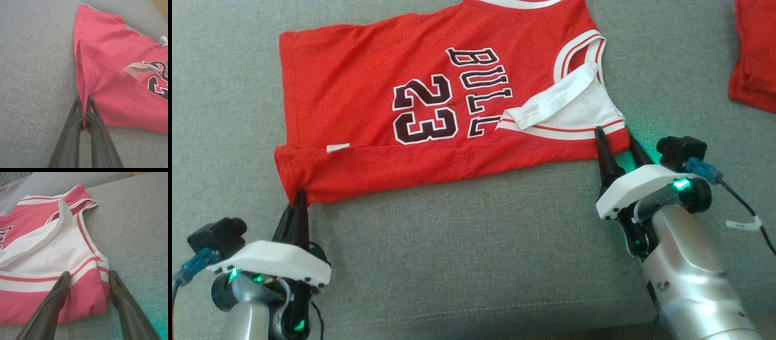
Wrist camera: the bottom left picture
Comparing the point at <157, 195> and the garment at <8, 302>, the smaller distance from the camera belongs to the garment at <8, 302>.
Comparing how far the point at <81, 206> and the point at <130, 286> are from the camera, the farther is the point at <81, 206>.
Straight-line distance, the point at <157, 195> to the garment at <8, 302>: 8.6 inches.
